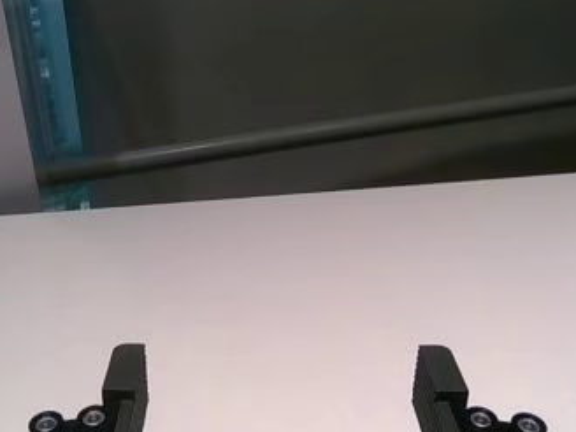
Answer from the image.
d(the spot at pixel [88, 353], the spot at pixel [545, 67]) (millimetres): 826
farther item, the spot at pixel [311, 95] vs the spot at pixel [259, 295]: spot at pixel [311, 95]
the spot at pixel [199, 157]/the spot at pixel [545, 67] farther from lens: spot at pixel [545, 67]
camera depth of the spot at pixel [88, 353] (millimetres): 340
the spot at pixel [180, 50] camera depth (millimetres): 845
